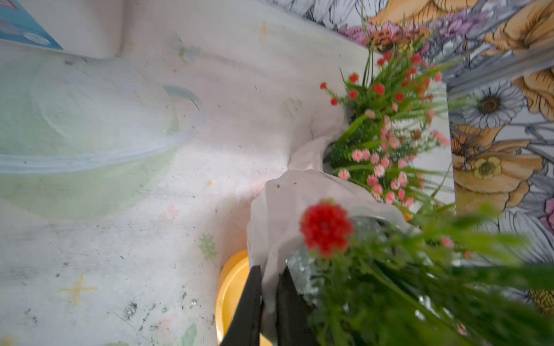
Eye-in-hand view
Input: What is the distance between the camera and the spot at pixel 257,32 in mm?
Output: 338 mm
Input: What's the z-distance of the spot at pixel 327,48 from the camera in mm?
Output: 392 mm
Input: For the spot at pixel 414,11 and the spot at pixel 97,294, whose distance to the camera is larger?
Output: the spot at pixel 414,11
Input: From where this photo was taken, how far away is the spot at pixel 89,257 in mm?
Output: 221 mm
